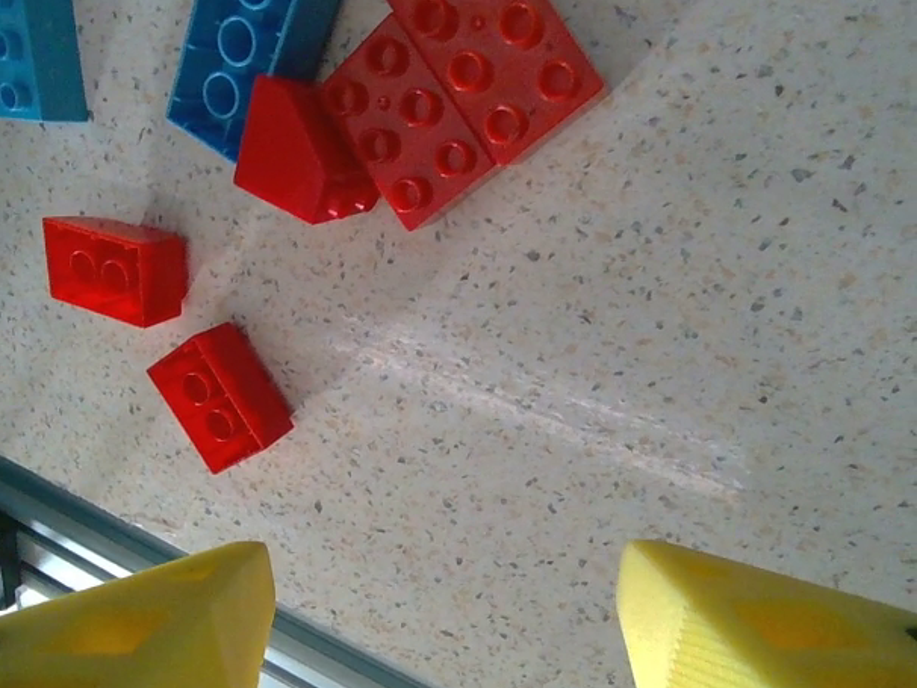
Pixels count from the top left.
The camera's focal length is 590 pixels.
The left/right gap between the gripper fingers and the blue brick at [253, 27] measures 0.053 m left.
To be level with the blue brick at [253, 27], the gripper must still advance 0.118 m.
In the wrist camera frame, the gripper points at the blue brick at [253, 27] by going up.
